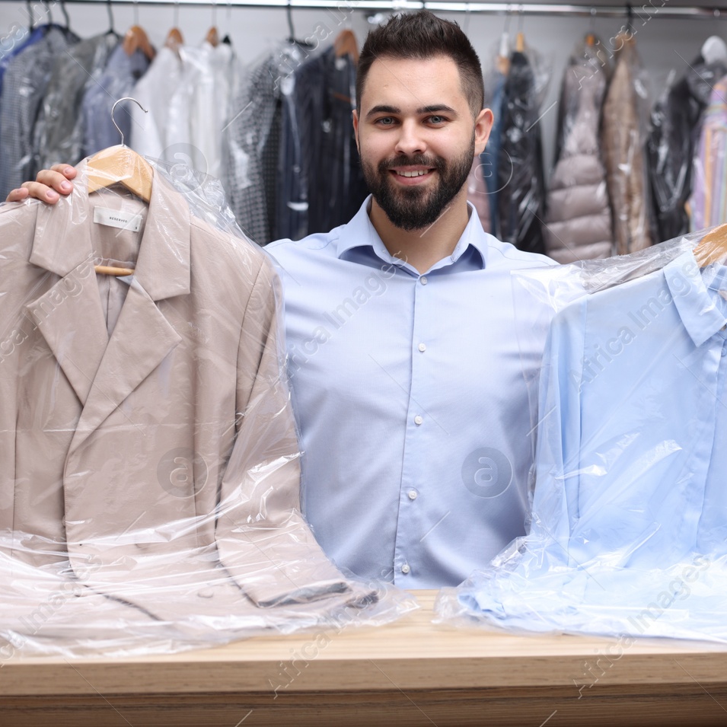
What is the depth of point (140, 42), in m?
2.852
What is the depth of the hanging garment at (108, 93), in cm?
268.4
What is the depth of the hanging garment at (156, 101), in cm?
273.2
